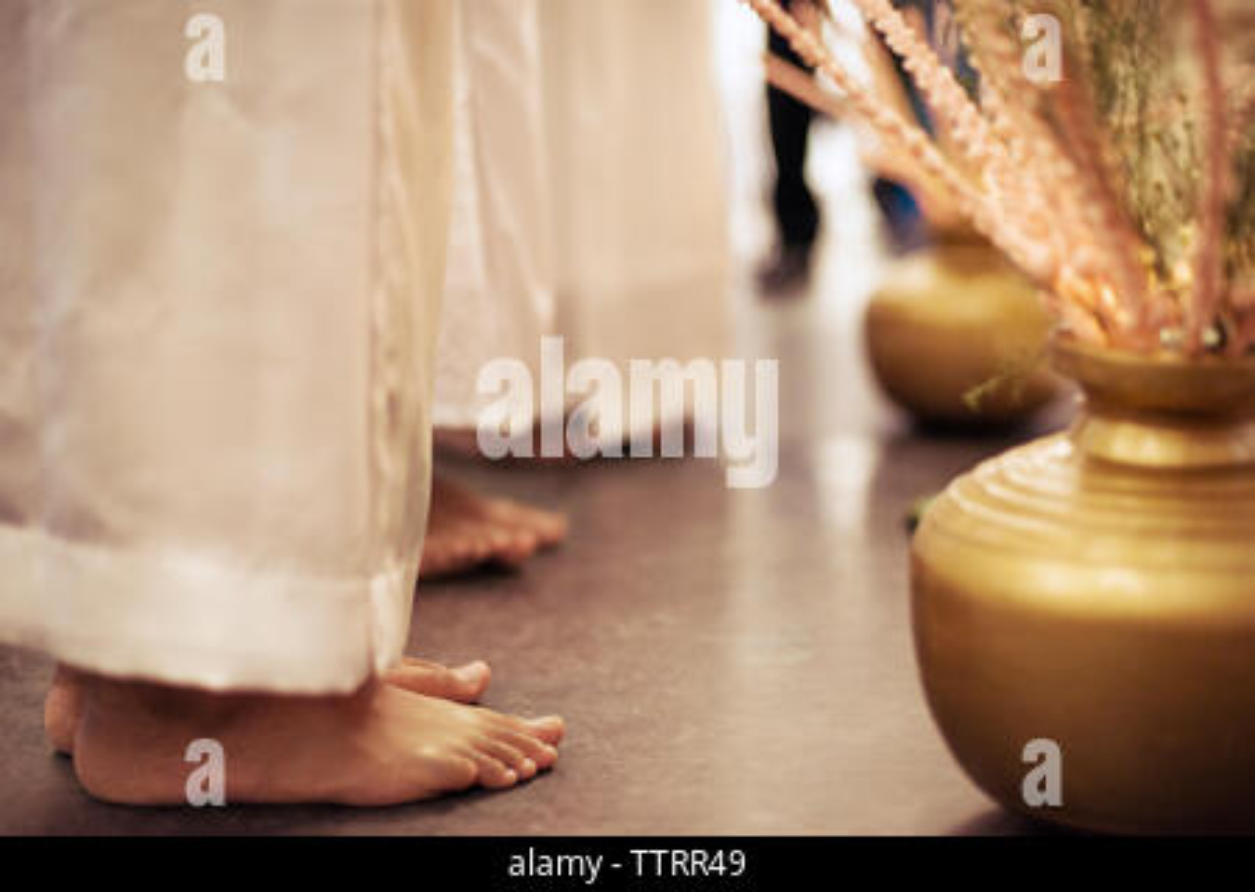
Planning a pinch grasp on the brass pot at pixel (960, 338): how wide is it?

Somewhere near 0.24 metres.

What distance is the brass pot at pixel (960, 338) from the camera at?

The camera is 3.41 metres from the brass pot at pixel (960, 338).

